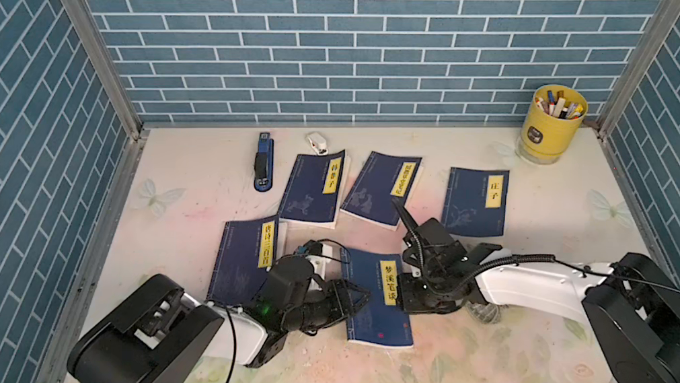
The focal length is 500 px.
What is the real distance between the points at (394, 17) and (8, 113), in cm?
72.7
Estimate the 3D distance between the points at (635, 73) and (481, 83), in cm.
34.9
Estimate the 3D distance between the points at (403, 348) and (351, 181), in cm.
38.8
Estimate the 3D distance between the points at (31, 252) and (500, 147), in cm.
99.7
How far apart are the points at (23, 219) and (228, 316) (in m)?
0.512
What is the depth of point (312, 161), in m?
1.147
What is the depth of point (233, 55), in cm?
111.0
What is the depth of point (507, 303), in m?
0.641
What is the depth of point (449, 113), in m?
1.251
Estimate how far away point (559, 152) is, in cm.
113.5
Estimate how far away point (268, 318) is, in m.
0.745
